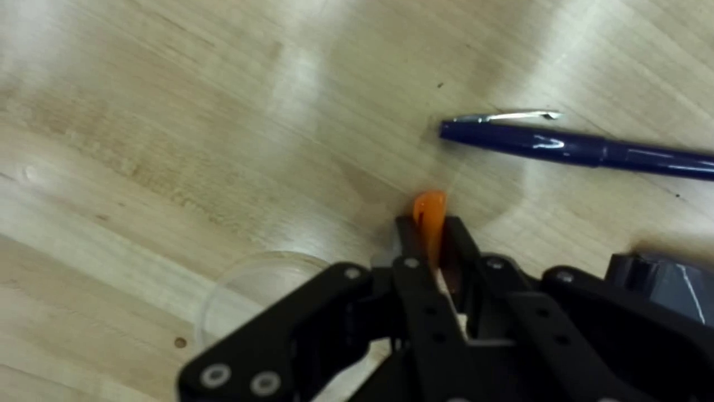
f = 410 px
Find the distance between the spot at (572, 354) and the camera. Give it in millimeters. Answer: 82 mm
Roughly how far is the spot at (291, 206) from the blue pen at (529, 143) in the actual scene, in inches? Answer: 3.7 in
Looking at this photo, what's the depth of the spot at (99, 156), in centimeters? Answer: 16.5 cm
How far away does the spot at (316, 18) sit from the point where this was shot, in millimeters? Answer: 144 mm
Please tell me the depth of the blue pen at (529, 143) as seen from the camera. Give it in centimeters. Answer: 14.6 cm
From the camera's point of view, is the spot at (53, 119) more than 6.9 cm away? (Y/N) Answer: Y
